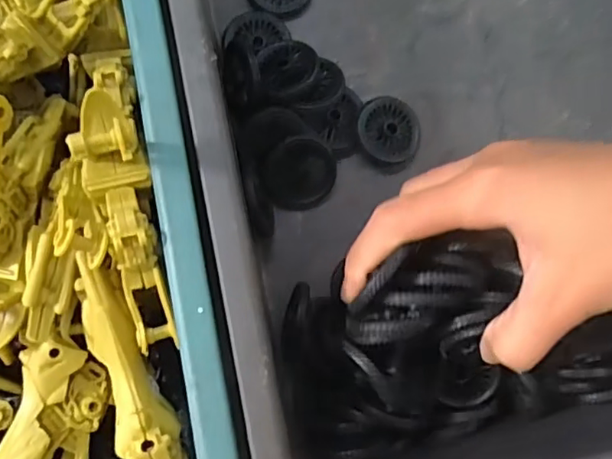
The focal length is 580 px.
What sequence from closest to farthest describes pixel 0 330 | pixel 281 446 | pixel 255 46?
pixel 281 446
pixel 0 330
pixel 255 46

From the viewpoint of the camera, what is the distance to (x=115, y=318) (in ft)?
0.758

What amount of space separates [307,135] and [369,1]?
9.6cm

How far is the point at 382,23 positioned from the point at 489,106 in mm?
79

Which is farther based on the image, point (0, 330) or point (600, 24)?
point (600, 24)

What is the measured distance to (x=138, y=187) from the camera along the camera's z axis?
0.223 meters

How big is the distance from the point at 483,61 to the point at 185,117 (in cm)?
19.9

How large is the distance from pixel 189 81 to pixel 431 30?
0.573 feet

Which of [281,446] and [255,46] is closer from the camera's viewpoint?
[281,446]

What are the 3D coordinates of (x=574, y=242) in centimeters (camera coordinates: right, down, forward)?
(9.2, 0.4, 19.8)

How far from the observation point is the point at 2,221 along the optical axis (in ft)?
0.743

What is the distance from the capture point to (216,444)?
208mm

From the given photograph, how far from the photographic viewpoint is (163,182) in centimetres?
21.8

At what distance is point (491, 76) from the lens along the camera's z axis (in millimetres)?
339

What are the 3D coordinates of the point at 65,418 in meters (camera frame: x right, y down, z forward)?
(-0.106, 0.083, 0.256)

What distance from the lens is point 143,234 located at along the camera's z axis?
0.697ft

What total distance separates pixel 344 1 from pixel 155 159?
7.05 inches

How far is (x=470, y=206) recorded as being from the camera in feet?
0.708

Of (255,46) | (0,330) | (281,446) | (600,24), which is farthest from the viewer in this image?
(600,24)

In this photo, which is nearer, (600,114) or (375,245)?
(375,245)

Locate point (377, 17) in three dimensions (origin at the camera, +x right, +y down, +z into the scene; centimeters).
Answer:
(4.2, -12.4, 33.9)

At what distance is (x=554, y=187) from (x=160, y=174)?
0.143m

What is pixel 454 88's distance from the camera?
33.6 centimetres
